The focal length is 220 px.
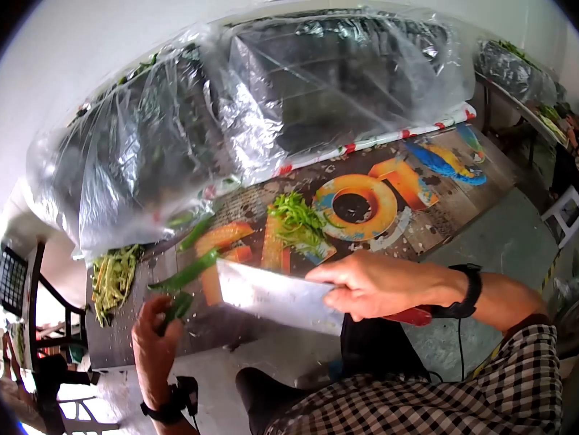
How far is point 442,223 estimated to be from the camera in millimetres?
327

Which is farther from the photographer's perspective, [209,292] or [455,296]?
[209,292]

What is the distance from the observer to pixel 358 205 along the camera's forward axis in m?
0.375

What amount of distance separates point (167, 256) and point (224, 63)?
365mm

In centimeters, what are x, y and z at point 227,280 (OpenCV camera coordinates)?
(-8.8, 8.8, 29.6)

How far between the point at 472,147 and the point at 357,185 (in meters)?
0.380

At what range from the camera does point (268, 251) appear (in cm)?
35.6

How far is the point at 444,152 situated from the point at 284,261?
17.42 inches

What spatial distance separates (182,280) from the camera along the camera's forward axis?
0.344m

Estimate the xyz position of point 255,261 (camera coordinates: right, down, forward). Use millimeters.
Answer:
(-55, 71, 350)

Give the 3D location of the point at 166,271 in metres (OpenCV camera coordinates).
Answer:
(-0.233, 0.100, 0.367)

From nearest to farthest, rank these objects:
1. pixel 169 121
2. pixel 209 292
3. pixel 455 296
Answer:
pixel 455 296, pixel 169 121, pixel 209 292

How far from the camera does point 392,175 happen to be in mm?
401

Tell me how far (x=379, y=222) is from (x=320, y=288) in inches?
6.81

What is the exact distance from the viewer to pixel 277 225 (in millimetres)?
377

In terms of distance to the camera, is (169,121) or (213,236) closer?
(169,121)

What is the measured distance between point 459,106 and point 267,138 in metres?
0.609

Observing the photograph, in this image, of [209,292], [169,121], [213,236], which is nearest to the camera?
[169,121]

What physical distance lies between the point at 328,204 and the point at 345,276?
0.202 metres

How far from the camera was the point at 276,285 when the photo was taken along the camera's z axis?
0.266m

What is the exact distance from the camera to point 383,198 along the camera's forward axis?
37.5 centimetres

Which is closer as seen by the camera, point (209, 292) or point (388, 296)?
point (388, 296)

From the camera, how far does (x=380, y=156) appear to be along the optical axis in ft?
1.433
